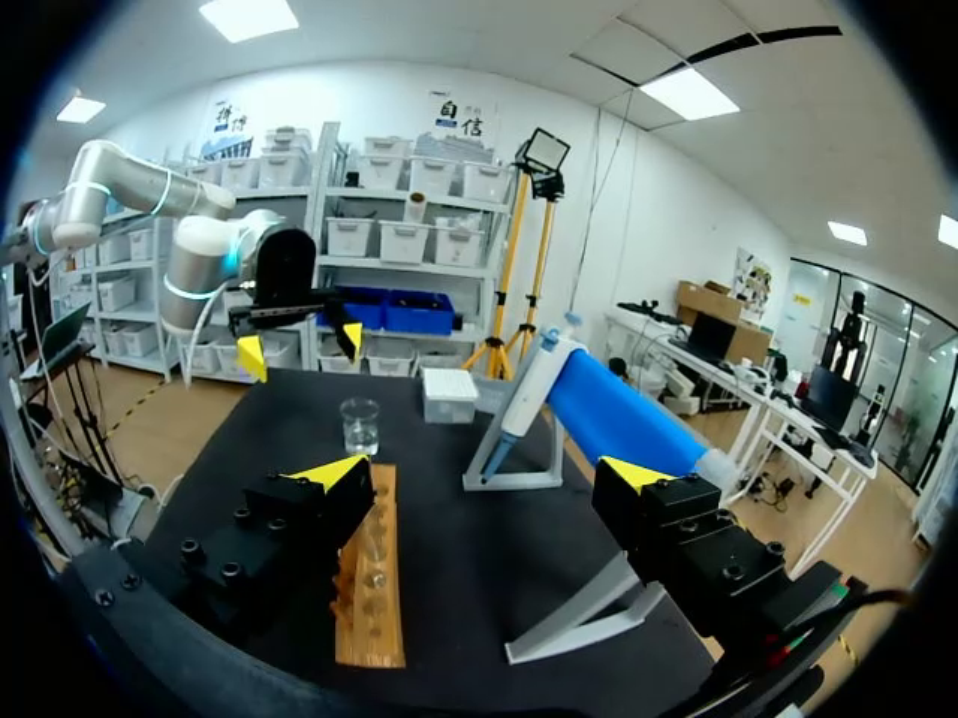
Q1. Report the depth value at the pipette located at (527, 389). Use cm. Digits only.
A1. 32.5

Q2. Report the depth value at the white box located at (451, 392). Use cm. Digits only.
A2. 62.3

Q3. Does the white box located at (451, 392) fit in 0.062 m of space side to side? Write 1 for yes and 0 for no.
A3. 0

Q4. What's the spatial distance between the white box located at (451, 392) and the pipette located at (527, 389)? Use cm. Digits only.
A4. 32.1

